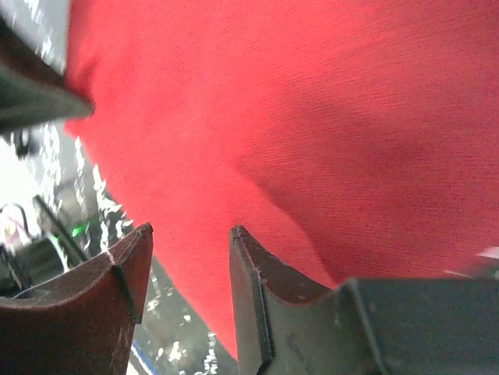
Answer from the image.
Operator: Operator check: the red cloth located at (320, 121) left or right of TCP?
Robot: Right
Operator: How far to go forward till I'm level with the red cloth located at (320, 121), in mm?
Robot: 22 millimeters
